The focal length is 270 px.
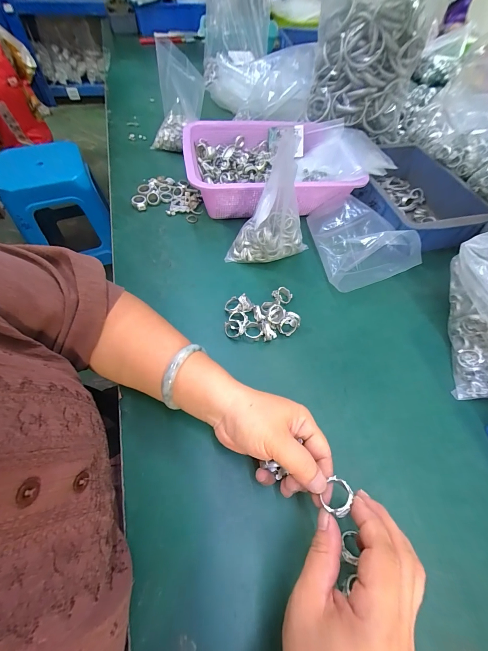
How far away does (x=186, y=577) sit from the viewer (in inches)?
9.04

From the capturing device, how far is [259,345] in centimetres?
35.6

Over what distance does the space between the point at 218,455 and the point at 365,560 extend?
153mm

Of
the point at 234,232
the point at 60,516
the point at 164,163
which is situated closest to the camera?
the point at 60,516

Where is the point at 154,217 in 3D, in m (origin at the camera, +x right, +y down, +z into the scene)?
(-0.158, -0.190, 0.476)

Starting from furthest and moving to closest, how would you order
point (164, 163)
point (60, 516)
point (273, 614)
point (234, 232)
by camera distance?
point (164, 163) > point (234, 232) > point (273, 614) > point (60, 516)

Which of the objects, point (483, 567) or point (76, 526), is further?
point (483, 567)

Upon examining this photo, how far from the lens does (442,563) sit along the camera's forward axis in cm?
24.4

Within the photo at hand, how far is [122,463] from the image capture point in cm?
27.2

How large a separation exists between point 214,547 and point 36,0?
2.786 meters

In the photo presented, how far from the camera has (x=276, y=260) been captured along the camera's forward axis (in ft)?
1.434

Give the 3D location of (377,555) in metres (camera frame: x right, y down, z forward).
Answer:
(0.083, 0.142, 0.167)

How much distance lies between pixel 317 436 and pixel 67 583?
19.5 cm

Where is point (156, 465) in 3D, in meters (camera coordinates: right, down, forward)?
(-0.088, 0.141, 0.271)

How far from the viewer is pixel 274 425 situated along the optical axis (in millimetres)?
221

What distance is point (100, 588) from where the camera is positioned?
0.176m

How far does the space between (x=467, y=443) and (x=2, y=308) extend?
46.8 centimetres

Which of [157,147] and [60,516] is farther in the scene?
[157,147]

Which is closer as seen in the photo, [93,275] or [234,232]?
[93,275]

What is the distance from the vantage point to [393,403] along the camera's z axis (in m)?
0.322

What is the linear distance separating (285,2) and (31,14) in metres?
1.791

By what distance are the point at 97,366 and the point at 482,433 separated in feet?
1.438

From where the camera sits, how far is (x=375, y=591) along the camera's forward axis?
0.156 metres
